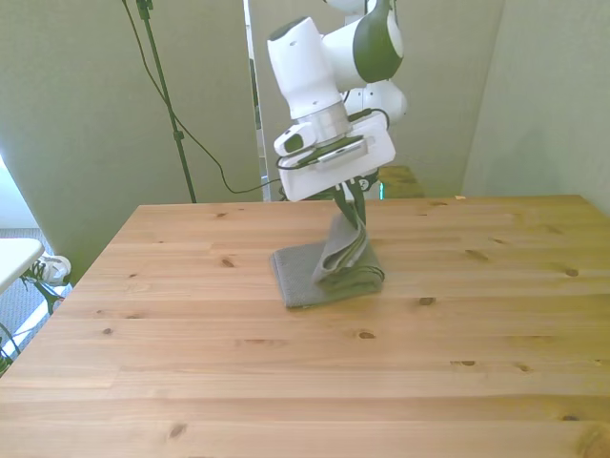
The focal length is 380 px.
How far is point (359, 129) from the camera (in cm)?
61.3
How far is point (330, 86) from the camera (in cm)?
57.2
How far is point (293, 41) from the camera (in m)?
0.534
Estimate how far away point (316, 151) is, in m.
0.612
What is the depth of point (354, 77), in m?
0.603
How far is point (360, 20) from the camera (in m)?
0.573
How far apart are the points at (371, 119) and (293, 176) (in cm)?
15.7
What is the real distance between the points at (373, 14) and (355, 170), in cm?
23.1
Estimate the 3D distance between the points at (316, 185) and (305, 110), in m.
0.124
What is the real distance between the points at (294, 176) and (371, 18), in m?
0.260
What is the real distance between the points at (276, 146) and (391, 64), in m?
0.214
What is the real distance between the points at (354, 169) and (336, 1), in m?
0.355
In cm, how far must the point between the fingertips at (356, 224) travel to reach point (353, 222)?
1.7
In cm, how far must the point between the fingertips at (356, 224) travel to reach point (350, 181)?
8.5
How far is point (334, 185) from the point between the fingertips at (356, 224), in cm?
9.1
